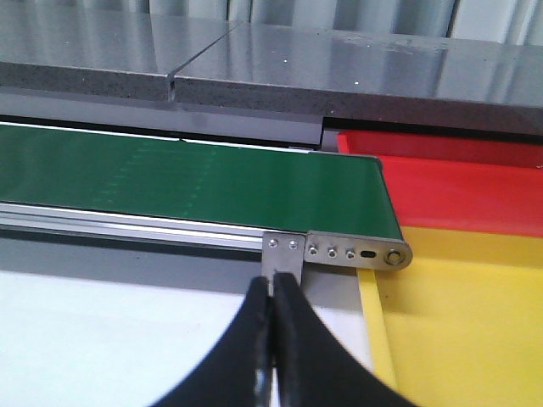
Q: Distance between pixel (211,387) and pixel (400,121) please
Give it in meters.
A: 0.575
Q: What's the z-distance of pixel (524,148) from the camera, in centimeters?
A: 60.2
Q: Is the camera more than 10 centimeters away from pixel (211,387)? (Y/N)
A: N.
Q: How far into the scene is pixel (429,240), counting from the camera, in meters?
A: 0.406
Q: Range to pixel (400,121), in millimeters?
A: 590
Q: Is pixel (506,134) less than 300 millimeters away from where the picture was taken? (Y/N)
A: N.
